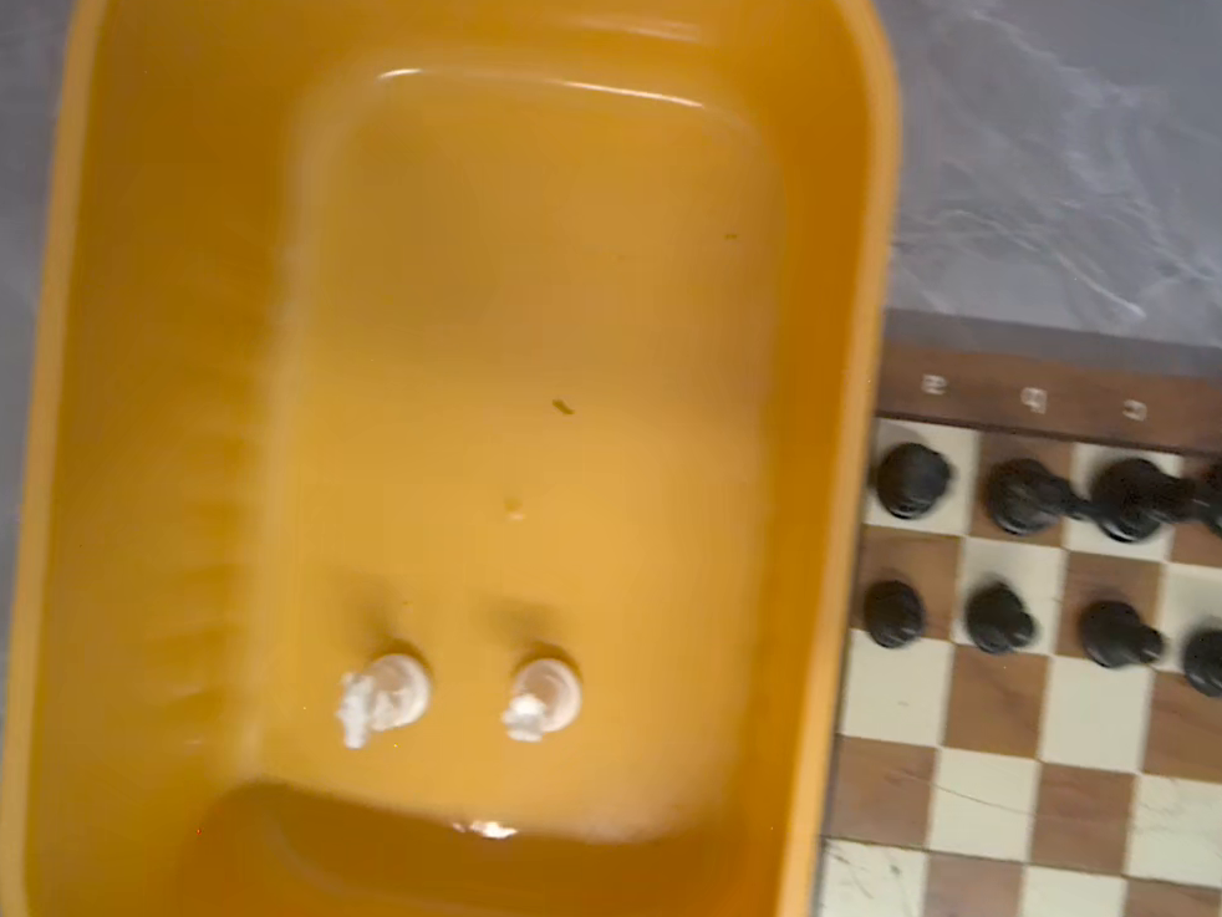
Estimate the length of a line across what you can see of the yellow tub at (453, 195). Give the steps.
Physical size ≈ 16.3 cm
Edges: (28, 450), (852, 537)
Size in the image = √((852 - 28)² + (537 - 450)²) = 829 px
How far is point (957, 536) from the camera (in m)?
0.214
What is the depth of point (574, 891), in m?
0.231
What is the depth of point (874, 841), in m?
0.216
